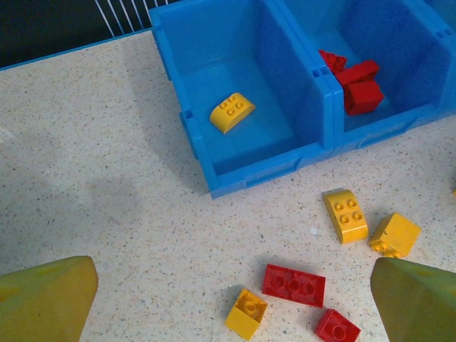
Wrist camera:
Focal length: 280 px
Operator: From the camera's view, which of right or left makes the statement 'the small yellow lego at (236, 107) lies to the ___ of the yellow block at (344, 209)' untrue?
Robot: right
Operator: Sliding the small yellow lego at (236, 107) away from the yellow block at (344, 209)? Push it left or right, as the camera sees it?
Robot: left
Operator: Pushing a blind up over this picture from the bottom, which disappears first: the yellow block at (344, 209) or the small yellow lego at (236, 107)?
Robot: the yellow block
